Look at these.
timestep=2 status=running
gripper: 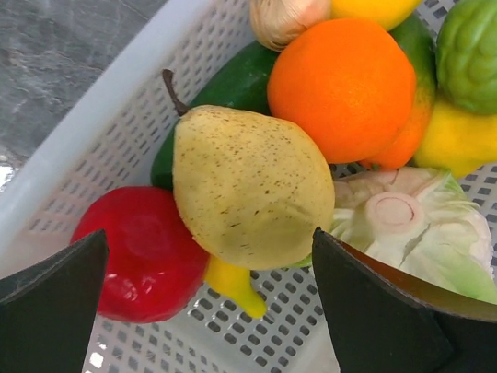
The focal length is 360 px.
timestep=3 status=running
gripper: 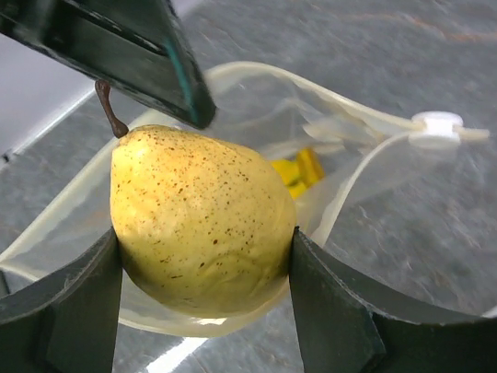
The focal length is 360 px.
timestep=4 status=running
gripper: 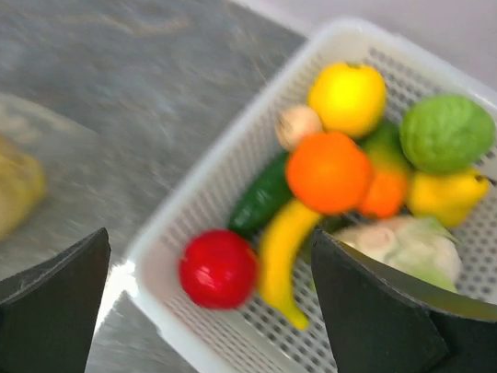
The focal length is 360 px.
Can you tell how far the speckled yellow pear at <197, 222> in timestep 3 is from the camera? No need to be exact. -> Roughly 12 centimeters
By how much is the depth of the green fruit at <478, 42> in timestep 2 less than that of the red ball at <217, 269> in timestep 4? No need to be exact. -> 11 centimeters
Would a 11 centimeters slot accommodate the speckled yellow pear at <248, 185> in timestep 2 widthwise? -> Yes
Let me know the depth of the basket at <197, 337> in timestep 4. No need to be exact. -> Roughly 28 centimeters
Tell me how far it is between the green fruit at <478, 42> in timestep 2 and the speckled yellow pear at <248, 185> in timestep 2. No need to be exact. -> Roughly 16 centimeters
